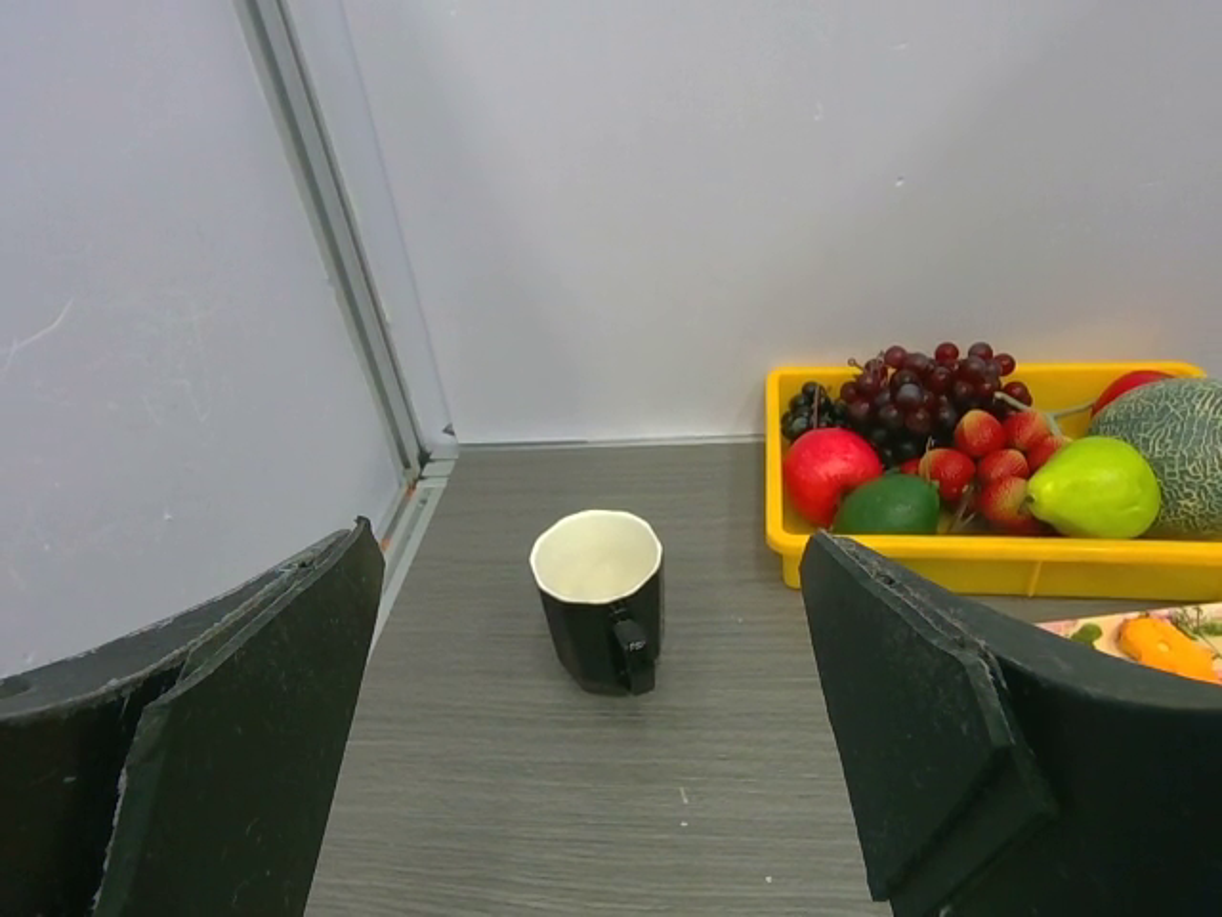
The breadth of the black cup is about 7.3 cm.
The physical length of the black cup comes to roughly 12.2 cm.
